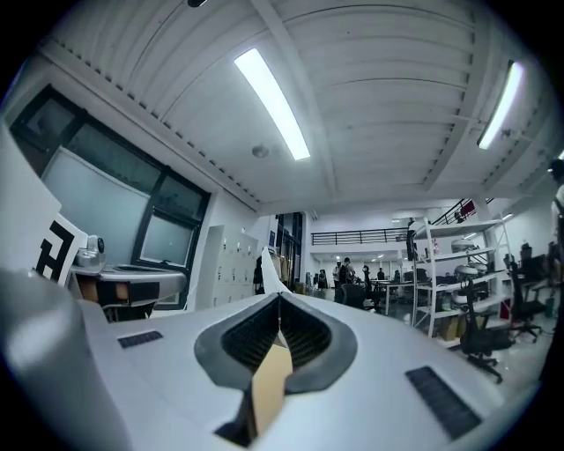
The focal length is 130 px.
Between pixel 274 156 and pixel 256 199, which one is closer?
pixel 274 156

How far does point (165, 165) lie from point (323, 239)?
4903mm

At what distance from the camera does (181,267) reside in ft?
5.91

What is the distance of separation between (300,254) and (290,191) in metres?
3.19

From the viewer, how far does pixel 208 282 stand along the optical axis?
1.65m

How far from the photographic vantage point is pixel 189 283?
1.83 meters

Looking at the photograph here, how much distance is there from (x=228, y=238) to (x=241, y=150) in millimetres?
1313

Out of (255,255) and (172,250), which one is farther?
(255,255)

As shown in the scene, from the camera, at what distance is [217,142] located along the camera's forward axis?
1.60 m

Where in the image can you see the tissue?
(264, 272)

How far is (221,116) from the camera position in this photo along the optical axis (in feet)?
4.07

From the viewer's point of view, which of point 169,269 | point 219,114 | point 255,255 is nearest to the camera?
point 219,114

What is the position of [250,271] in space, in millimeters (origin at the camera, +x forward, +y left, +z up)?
(2287, 534, -779)

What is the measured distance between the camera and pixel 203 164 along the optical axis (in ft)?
6.11

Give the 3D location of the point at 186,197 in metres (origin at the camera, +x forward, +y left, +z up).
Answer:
(2.096, 1.705, 0.551)

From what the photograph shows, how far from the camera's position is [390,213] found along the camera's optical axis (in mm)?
3957

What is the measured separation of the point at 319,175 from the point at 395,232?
3833 mm

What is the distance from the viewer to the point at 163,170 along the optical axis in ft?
5.26
